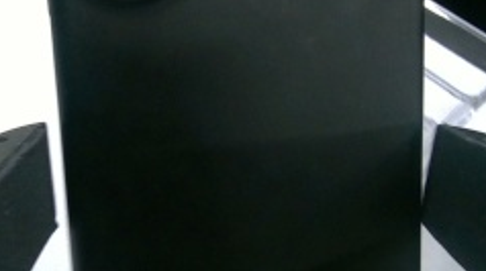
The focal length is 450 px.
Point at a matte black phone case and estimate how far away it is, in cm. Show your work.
Position in the image: (237, 56)
Endpoints: (64, 140), (419, 140)
Span in the image = 419 - 64 = 355 px
Actual span: about 7.2 cm
Depth = focal length * actual span / span in the image = 450 * 7.2 / 355 = 9.1 cm
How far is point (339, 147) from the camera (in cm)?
8.9
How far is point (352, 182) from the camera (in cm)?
8.9
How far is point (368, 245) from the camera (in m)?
0.089
